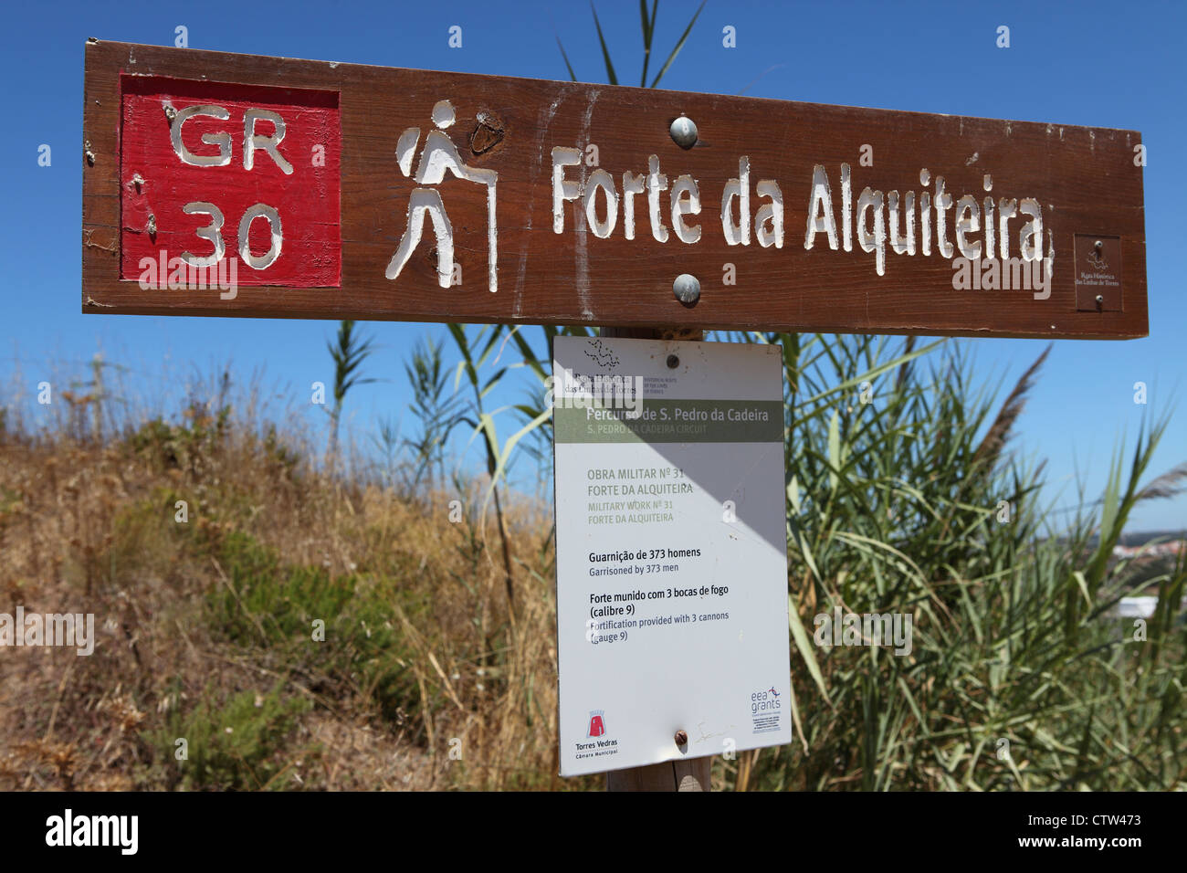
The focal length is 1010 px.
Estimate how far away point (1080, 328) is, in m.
0.747
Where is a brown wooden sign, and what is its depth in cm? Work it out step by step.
Position in the image: (588, 205)
Edge pixels: (89, 177), (1143, 241)
Span in pixels = sqrt((1143 - 89)**2 + (241 - 177)**2) = 1056 px
Real span ~ 67.3 cm
Distance = focal length * real span / span in pixels = 1010 * 67.3 / 1056 = 64.4 cm
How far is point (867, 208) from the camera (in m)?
0.700
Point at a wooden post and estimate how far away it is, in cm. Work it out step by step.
Position in the image: (687, 766)
Edge pixels: (654, 328), (665, 788)
Span in pixels = sqrt((665 - 654)**2 + (788 - 328)**2) = 460 px
Real span ~ 31.5 cm
Distance = focal length * real span / span in pixels = 1010 * 31.5 / 460 = 69.2 cm
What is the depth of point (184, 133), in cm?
59.4
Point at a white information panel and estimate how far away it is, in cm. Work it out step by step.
Position in the image: (669, 550)
Edge pixels: (666, 343), (669, 757)
Span in pixels = sqrt((669 - 666)**2 + (757 - 343)**2) = 414 px
Real span ~ 27.3 cm
Distance = focal length * real span / span in pixels = 1010 * 27.3 / 414 = 66.6 cm
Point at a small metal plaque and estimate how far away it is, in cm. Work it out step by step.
Position in the image: (1097, 273)
Edge pixels: (1096, 236), (1098, 311)
Span in pixels = sqrt((1098 - 1096)**2 + (311 - 236)**2) = 75 px
Real span ~ 5.7 cm
Distance = focal length * real span / span in pixels = 1010 * 5.7 / 75 = 76.8 cm
